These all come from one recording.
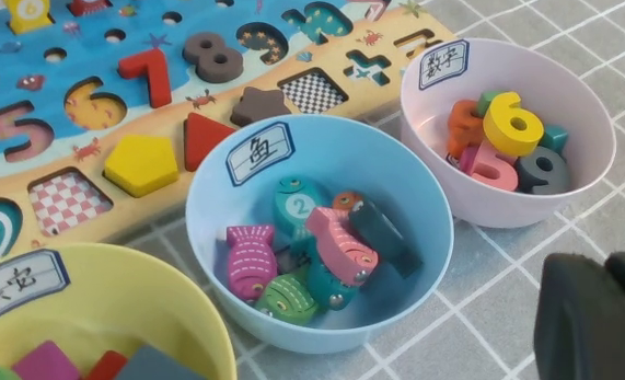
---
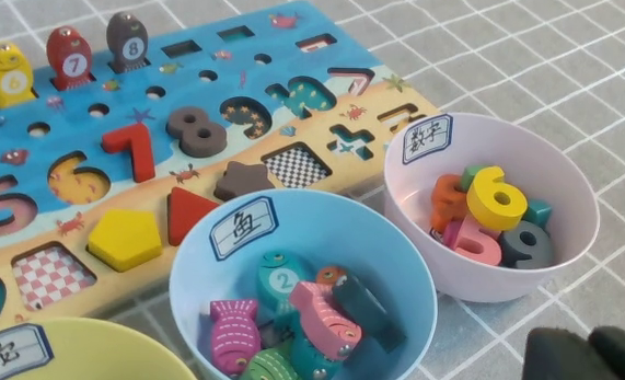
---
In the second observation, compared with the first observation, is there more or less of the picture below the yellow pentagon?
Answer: Less.
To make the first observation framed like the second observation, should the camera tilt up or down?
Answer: Up.
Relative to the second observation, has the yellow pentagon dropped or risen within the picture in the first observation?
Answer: Risen.
